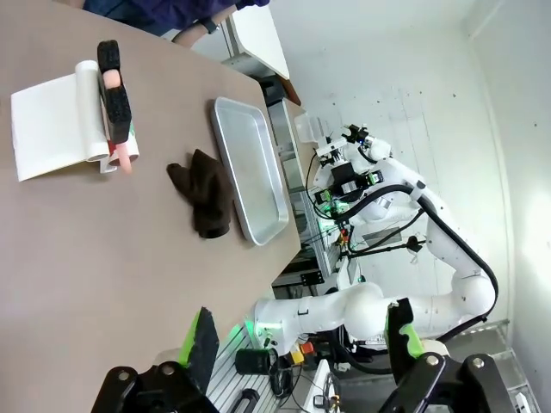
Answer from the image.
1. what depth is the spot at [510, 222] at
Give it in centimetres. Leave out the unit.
290
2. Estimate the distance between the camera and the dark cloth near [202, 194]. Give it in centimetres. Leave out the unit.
54
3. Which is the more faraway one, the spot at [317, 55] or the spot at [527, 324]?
spot at [317, 55]
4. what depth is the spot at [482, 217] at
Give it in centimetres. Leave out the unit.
313
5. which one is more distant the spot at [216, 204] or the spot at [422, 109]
spot at [422, 109]
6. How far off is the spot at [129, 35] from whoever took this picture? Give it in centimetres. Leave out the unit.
45
